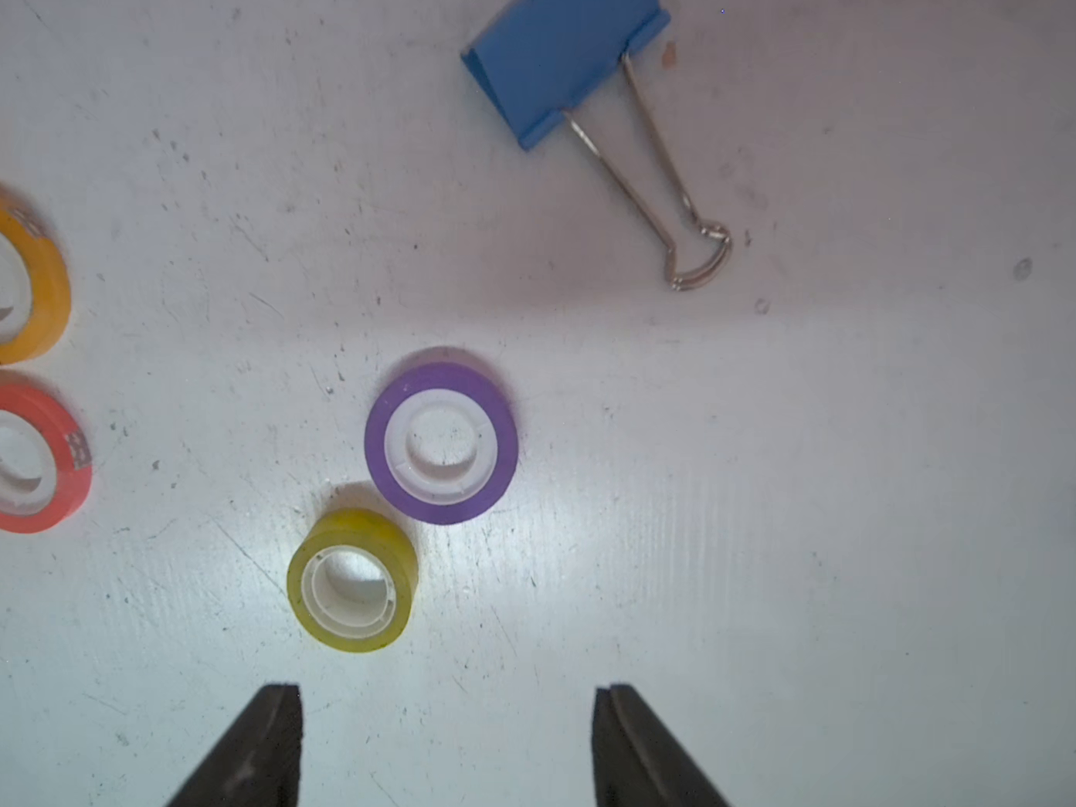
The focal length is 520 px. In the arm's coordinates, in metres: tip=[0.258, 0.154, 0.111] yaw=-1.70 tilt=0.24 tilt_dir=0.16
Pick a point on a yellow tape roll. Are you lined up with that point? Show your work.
Yellow tape roll: pixel (355, 571)
Spot straight below the gripper: (486, 503)
Gap right in the picture ≈ -0.051 m
Gap up in the picture ≈ -0.032 m
Picture right, in the arm's axes = (cos(yaw), sin(yaw)) = (cos(-1.70), sin(-1.70)) = (-0.129, -0.992)
Picture up, in the arm's axes = (-sin(yaw), cos(yaw)) = (0.992, -0.129)
Move = gap right × picture right + gap up × picture up = -0.051 × (-0.129, -0.992) + (-0.032) × (0.992, -0.129) = (-0.025, 0.055) m
New position = tip + move = (0.258, 0.154) + (-0.025, 0.055) = (0.233, 0.209) m
Length of the move = √((-0.025)² + 0.055²) = 0.060 m
Lined up (within 0.02 m)? 0.060 ≥ 0.02, so no
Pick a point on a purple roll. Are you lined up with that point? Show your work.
Purple roll: pixel (443, 493)
Spot straight below the gripper: (486, 503)
Gap right in the picture ≈ -0.015 m
Gap up in the picture ≈ 0.001 m
Picture right, in the arm's axes = (cos(yaw), sin(yaw)) = (cos(-1.70), sin(-1.70)) = (-0.129, -0.992)
Picture up, in the arm's axes = (-sin(yaw), cos(yaw)) = (0.992, -0.129)
Move = gap right × picture right + gap up × picture up = -0.015 × (-0.129, -0.992) + 0.001 × (0.992, -0.129) = (0.003, 0.015) m
New position = tip + move = (0.258, 0.154) + (0.003, 0.015) = (0.261, 0.169) m
Length of the move = √(0.003² + 0.015²) = 0.015 m
Lined up (within 0.02 m)? 0.015 < 0.02, so yes
